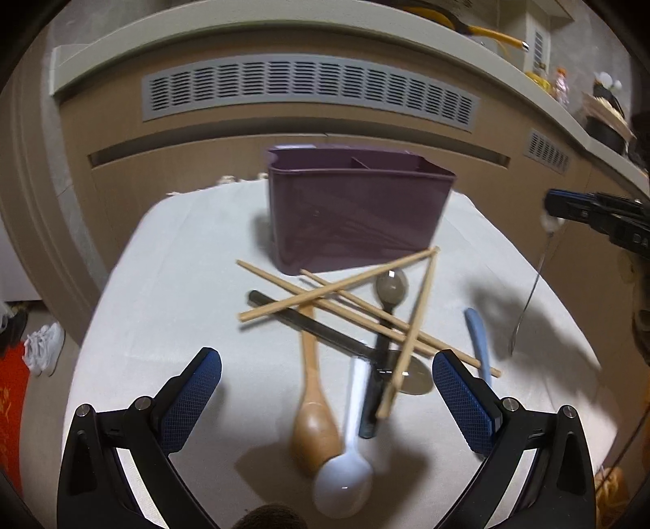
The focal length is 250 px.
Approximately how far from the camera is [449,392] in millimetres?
88

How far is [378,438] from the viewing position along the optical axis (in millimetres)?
136

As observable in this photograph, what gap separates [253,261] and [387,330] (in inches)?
5.89

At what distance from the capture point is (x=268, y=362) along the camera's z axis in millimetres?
171

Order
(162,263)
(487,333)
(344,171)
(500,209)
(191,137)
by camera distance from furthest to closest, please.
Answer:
(500,209) → (191,137) → (162,263) → (487,333) → (344,171)

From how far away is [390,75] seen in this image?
29.4 centimetres

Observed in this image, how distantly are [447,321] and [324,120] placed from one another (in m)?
0.335

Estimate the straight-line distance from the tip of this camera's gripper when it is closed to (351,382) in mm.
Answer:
57

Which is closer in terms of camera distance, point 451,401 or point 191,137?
point 451,401

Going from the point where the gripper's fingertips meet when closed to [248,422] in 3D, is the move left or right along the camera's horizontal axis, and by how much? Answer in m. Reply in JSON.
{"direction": "left", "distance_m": 0.050}

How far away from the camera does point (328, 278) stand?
24.3cm

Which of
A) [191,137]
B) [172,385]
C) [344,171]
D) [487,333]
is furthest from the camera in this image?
[191,137]

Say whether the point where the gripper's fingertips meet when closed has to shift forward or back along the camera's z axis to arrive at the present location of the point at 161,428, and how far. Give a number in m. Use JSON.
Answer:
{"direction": "back", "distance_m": 0.077}

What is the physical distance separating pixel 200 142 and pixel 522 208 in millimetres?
779

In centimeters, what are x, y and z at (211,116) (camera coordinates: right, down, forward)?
(-17.2, -23.9, 29.3)

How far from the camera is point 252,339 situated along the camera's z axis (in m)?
0.184

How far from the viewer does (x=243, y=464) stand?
0.375 feet

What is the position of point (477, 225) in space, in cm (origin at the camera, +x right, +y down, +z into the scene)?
(26.0, -8.5, 36.8)

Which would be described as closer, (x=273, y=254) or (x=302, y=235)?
(x=302, y=235)

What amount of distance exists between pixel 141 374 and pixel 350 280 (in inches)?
7.76

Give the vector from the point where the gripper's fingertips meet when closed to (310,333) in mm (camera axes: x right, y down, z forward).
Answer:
(-12, 11, 59)

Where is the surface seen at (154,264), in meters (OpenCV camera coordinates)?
(-0.193, -0.012, 0.234)

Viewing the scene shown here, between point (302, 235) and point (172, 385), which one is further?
point (302, 235)

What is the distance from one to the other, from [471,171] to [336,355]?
0.485m

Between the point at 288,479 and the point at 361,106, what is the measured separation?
0.451 metres

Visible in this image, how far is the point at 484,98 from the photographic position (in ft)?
1.055

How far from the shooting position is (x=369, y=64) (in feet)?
0.915
